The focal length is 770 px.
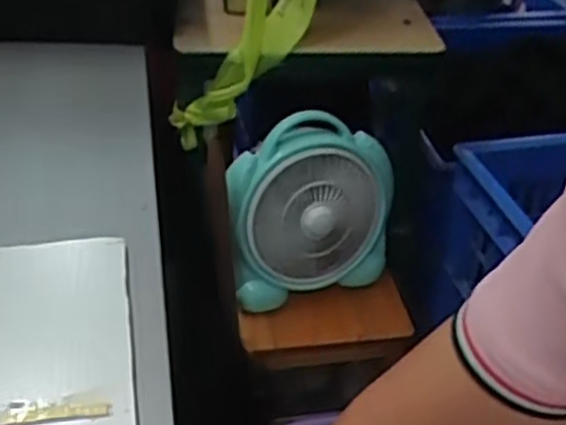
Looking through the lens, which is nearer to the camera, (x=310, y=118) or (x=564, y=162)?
(x=310, y=118)

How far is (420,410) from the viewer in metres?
0.370

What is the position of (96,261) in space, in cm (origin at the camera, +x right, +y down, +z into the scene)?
(-14.9, 3.9, 61.9)

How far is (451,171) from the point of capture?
1090mm

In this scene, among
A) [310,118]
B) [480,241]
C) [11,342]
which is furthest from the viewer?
[480,241]

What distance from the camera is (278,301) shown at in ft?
3.266

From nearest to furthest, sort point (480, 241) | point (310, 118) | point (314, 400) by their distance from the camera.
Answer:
point (310, 118) → point (480, 241) → point (314, 400)

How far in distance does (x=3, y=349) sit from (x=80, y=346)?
6.5 centimetres

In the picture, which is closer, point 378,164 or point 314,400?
point 378,164

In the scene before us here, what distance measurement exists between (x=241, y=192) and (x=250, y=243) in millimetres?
92

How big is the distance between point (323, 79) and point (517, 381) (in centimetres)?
72.9

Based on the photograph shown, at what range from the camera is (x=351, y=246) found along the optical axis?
1.005 m

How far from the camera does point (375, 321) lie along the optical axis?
1007 mm

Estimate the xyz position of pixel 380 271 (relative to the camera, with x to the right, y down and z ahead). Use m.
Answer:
(0.137, 0.083, 1.063)

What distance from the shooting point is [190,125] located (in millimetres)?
982

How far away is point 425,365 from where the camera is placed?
383 millimetres

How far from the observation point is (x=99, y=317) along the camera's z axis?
0.673m

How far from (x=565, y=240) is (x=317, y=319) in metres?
0.677

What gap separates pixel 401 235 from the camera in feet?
3.521

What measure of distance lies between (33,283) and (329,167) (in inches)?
16.14

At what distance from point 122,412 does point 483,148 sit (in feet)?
2.230

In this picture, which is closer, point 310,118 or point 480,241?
point 310,118

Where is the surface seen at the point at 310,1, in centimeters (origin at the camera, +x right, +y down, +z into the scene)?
(3.4, -25.9, 94.1)
